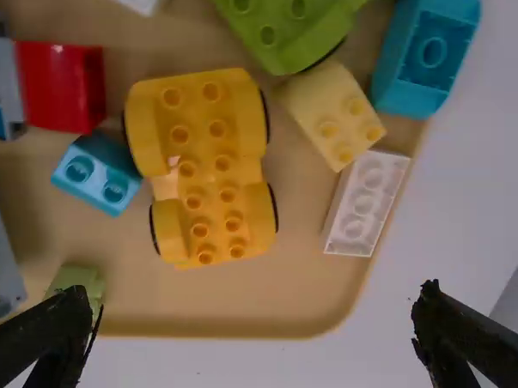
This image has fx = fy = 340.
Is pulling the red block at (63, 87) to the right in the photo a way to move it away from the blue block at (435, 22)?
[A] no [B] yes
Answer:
A
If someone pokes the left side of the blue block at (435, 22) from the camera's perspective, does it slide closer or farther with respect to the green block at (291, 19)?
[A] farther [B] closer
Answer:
A
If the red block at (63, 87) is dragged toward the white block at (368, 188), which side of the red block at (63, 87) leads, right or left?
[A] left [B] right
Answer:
B
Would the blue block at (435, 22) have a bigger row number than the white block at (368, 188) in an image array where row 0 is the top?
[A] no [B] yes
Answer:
A
